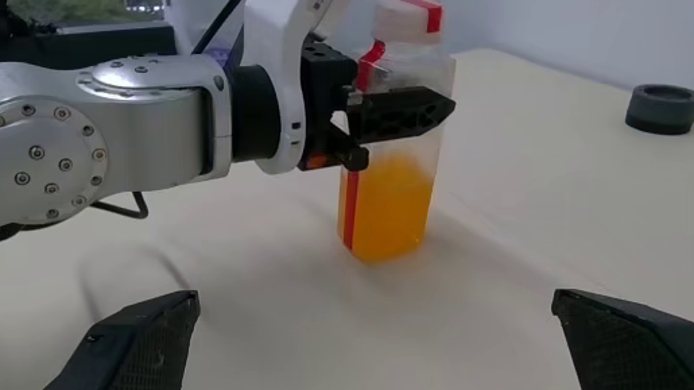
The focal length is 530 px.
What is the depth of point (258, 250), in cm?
37.2
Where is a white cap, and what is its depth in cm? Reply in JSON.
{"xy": [406, 19], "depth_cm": 27.4}
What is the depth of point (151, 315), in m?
0.082
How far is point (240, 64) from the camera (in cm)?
27.4
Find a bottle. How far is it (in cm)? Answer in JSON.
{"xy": [386, 199], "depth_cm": 33.7}
